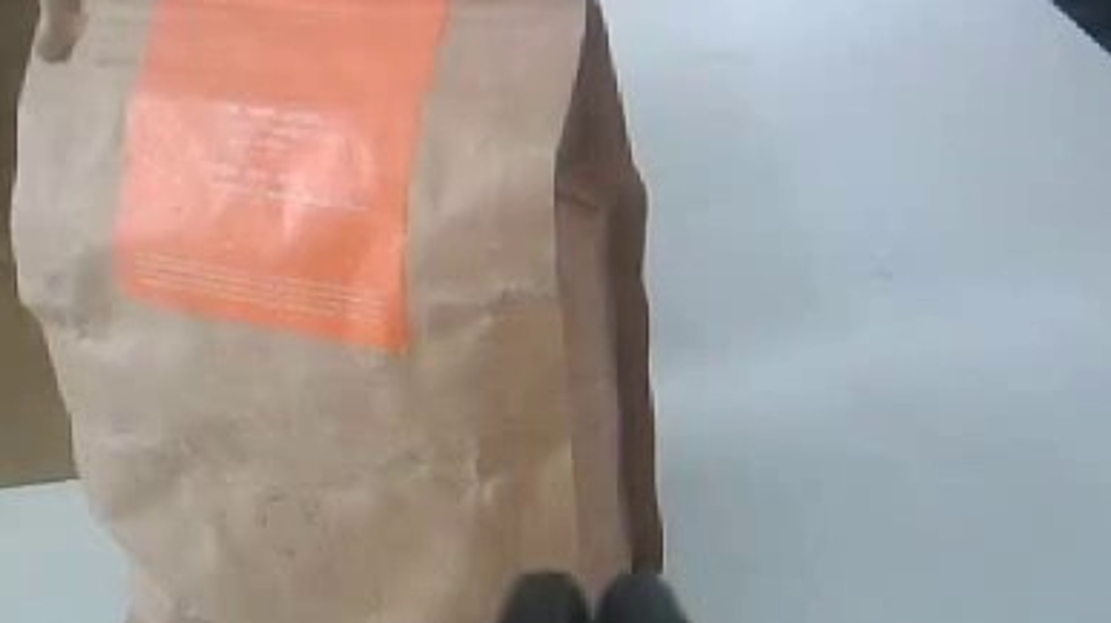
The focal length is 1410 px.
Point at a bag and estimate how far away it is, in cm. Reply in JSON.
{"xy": [331, 211], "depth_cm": 26.6}
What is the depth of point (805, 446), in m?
0.385
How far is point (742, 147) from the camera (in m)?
0.519
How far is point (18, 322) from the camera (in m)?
0.398
